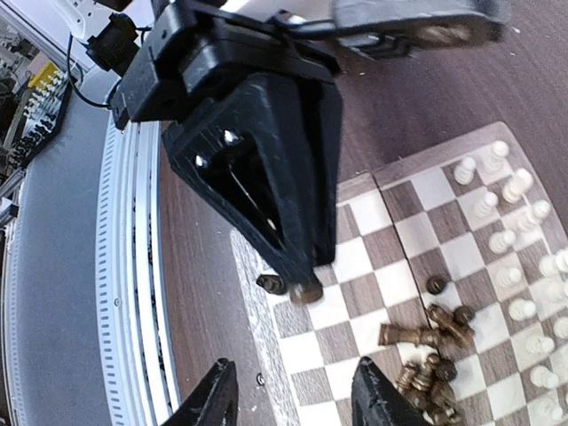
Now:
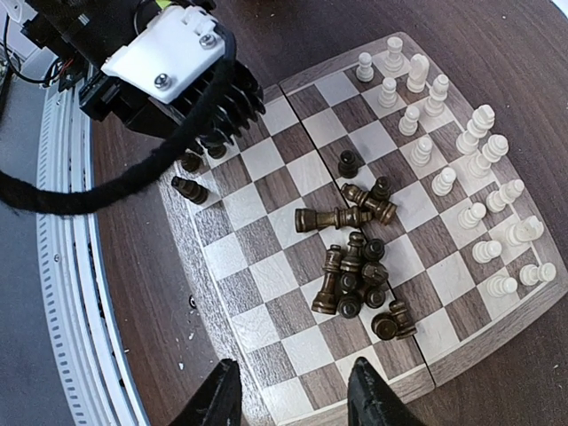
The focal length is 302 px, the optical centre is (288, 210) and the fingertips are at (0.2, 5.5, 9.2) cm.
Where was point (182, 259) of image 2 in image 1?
[256, 345]
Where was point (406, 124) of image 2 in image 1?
[496, 241]
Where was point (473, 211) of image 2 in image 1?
[542, 345]
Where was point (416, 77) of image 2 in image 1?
[515, 191]
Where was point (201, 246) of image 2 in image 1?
[277, 337]
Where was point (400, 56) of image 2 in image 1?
[502, 160]
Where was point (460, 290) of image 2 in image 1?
[511, 407]
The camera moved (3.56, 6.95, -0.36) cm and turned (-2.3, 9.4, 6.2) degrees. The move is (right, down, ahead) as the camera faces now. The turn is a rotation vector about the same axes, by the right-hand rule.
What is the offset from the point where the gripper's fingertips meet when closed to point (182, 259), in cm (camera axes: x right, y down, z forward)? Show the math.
Match in image 1: (256, 345)
Lens distortion: too large to triangulate
Depth ≈ 24.0 cm
Right of the camera ≈ -8.9 cm
Down from the camera ≈ 4.1 cm
From the fingertips = (right, down, depth) - fingertips = (-8.9, 4.1, 24.0) - (0.2, 5.5, 9.2) = (-9.1, -1.4, 14.8) cm
Between the fingers? no
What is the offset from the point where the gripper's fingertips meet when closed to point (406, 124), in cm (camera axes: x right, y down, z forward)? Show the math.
Match in image 1: (496, 241)
Lens distortion: too large to triangulate
Depth ≈ 21.8 cm
Right of the camera ≈ 9.2 cm
Down from the camera ≈ -6.7 cm
From the fingertips = (right, down, depth) - fingertips = (9.2, -6.7, 21.8) - (0.2, 5.5, 9.2) = (9.0, -12.2, 12.6) cm
Between the fingers? no
